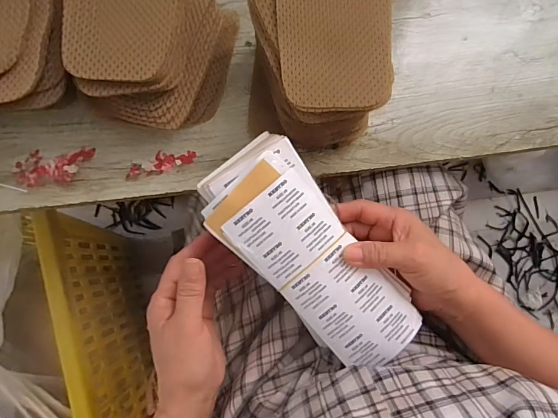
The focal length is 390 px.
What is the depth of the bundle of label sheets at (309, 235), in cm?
32.6
